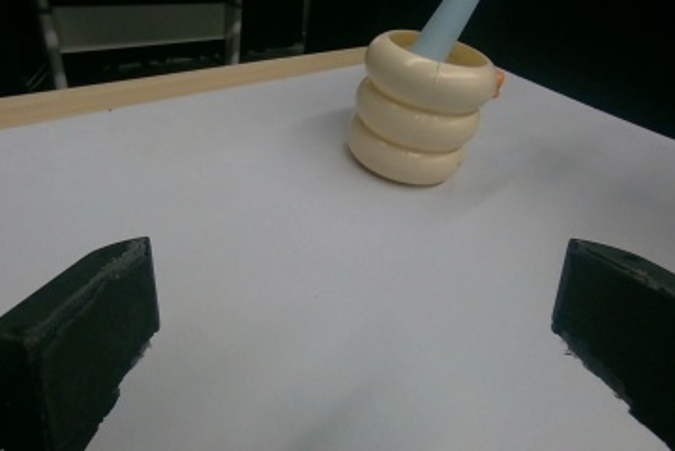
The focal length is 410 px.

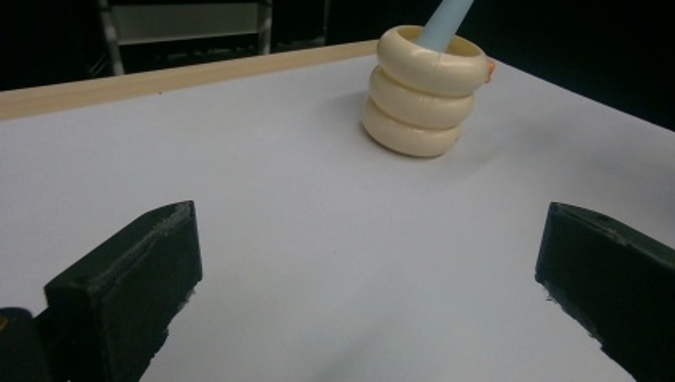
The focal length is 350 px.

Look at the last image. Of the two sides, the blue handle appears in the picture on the right.
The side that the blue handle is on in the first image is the right.
